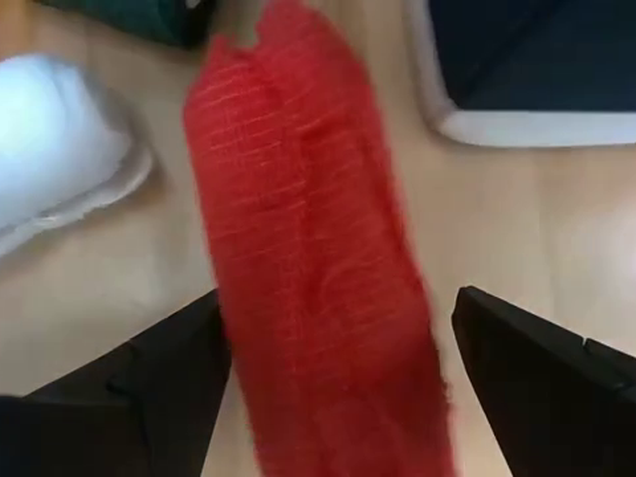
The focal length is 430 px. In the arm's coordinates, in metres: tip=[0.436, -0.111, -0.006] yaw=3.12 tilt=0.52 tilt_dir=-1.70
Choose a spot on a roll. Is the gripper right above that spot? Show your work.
Roll: at (317, 252)
Spot straight below the gripper: (357, 312)
Error right in the picture ≈ -0.011 m
Error up in the picture ≈ 0.014 m
Picture right, in the arm's axes = (cos(yaw), sin(yaw)) = (cos(3.12), sin(3.12)) = (-1.000, 0.022)
Picture up, in the arm's axes = (-sin(yaw), cos(yaw)) = (-0.022, -1.000)
Move = error right · picture right + error up · picture up = -0.011 · (-1.000, 0.022) + 0.014 · (-0.022, -1.000) = (0.011, -0.014) m
Goal = tip + move = (0.436, -0.111) + (0.011, -0.014) = (0.447, -0.125) m
Length of the move = √(0.011² + (-0.014)²) = 0.018 m
Lined up (within 0.02 m)? 0.018 < 0.02, so yes
